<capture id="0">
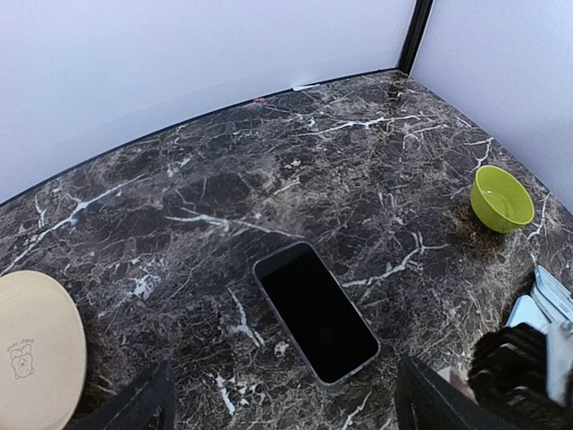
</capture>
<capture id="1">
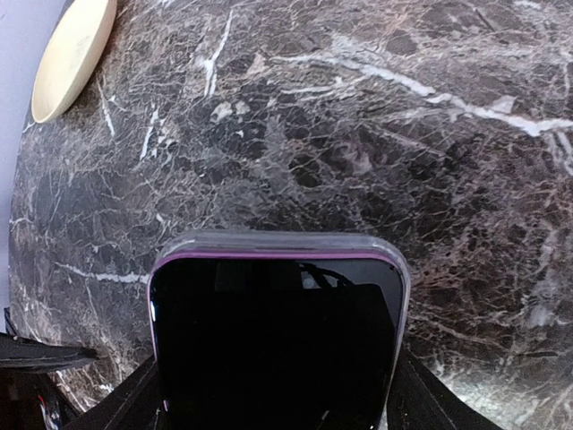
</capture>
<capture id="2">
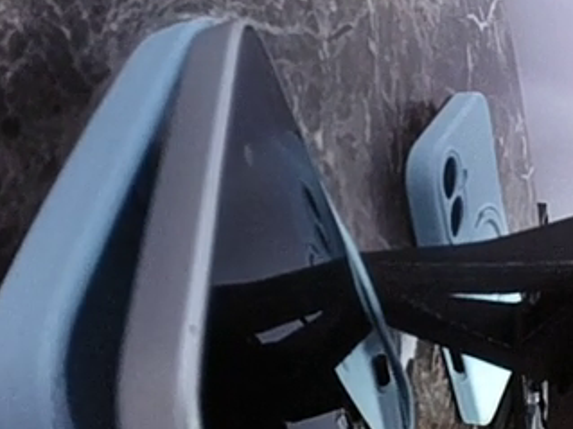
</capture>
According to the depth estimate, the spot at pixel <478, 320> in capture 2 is 16.2 cm from the camera.
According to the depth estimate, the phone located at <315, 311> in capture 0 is 29.3 cm from the camera.
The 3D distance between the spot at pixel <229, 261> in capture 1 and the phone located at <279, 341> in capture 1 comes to 2.6 cm.
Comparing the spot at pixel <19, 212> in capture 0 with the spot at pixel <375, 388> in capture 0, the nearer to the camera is the spot at pixel <375, 388> in capture 0.
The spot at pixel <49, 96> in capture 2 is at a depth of 8.9 cm.
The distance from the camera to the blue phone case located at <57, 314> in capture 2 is 5.7 cm.
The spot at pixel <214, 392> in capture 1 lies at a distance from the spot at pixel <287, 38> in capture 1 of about 17.9 cm.
